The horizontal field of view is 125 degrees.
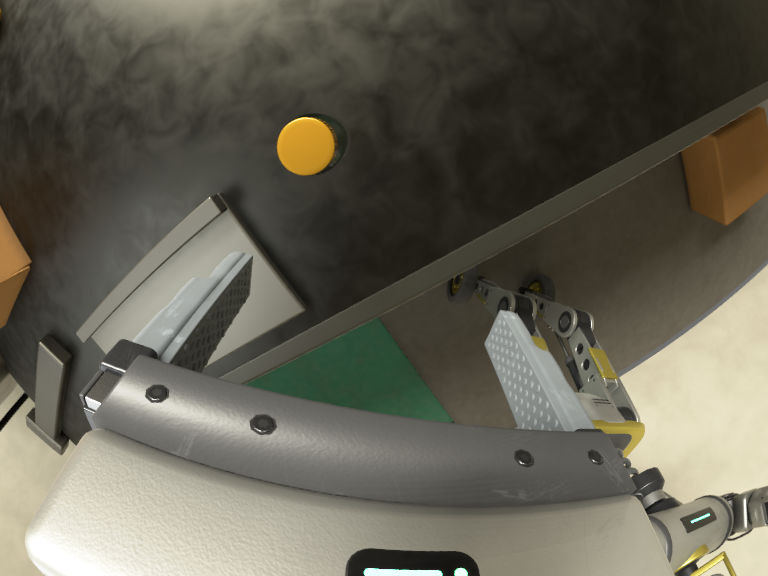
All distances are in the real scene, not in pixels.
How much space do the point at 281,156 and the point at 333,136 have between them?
2.19 inches

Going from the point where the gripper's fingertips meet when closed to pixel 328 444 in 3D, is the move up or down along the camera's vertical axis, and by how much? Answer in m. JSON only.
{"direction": "down", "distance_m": 0.020}

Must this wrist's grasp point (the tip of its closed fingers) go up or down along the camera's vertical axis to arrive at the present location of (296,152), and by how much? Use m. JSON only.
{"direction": "up", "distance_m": 0.141}

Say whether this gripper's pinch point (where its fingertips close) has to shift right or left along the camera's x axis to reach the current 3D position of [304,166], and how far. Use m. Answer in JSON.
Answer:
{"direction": "left", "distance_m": 0.076}

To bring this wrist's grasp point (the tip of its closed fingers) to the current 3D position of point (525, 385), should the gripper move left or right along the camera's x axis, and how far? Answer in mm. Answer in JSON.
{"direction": "right", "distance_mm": 55}

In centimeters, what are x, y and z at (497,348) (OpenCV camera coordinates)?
(5.0, 2.7, 14.8)

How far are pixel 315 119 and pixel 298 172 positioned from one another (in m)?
0.06

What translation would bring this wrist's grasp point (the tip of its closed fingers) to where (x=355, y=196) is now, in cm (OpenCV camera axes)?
(-3.7, -13.6, 33.4)

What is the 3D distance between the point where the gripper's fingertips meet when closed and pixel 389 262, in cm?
38.3

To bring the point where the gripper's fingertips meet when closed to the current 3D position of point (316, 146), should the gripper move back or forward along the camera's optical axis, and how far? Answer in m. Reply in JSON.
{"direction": "forward", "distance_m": 0.170}

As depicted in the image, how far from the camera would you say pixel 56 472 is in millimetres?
1522

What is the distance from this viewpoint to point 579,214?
4.450 feet

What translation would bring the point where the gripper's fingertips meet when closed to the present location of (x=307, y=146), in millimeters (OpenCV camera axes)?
(-72, -146, 170)

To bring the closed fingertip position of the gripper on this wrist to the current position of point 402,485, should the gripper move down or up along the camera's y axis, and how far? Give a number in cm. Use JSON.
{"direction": "down", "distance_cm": 2.6}

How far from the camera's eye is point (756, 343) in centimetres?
123.8

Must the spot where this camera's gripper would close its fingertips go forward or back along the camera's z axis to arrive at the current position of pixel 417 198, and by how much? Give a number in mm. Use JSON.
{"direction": "forward", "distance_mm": 336}

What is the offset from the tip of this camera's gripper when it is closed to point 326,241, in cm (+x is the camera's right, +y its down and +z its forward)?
(-8.2, -7.5, 36.3)

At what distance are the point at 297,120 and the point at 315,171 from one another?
5.5 cm

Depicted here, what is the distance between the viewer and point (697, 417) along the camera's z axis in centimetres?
126.2

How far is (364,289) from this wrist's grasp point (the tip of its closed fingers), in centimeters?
40.1
